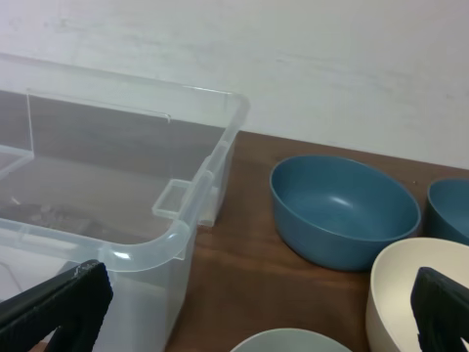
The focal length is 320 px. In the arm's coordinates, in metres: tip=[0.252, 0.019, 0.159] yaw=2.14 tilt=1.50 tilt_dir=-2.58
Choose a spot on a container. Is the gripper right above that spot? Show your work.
Container: pixel (90, 151)
Where the gripper would land: below the picture
Offset right in the picture ≈ -0.219 m
Offset up in the picture ≈ 0.326 m
Picture right, in the arm's axes = (cos(yaw), sin(yaw)) = (cos(2.14), sin(2.14)) = (-0.539, 0.842)
Picture up, in the arm's axes = (-sin(yaw), cos(yaw)) = (-0.842, -0.539)
Move = offset right × picture right + offset up × picture up = -0.219 × (-0.539, 0.842) + 0.326 × (-0.842, -0.539) = (-0.156, -0.360) m
New position = tip + move = (0.252, 0.019) + (-0.156, -0.360) = (0.096, -0.341) m
Length of the move = √((-0.156)² + (-0.360)²) = 0.392 m
Lined up (within 0.02 m)? 0.392 ≥ 0.02, so no
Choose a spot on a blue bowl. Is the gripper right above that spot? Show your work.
Blue bowl: pixel (347, 210)
Where the gripper would land: below the picture
Offset right in the picture ≈ 0.132 m
Offset up in the picture ≈ 0.277 m
Picture right, in the arm's axes = (cos(yaw), sin(yaw)) = (cos(2.14), sin(2.14)) = (-0.539, 0.842)
Picture up, in the arm's axes = (-sin(yaw), cos(yaw)) = (-0.842, -0.539)
Move = offset right × picture right + offset up × picture up = 0.132 × (-0.539, 0.842) + 0.277 × (-0.842, -0.539) = (-0.304, -0.038) m
New position = tip + move = (0.252, 0.019) + (-0.304, -0.038) = (-0.052, -0.019) m
Length of the move = √((-0.304)² + (-0.038)²) = 0.306 m
Lined up (within 0.02 m)? 0.306 ≥ 0.02, so no
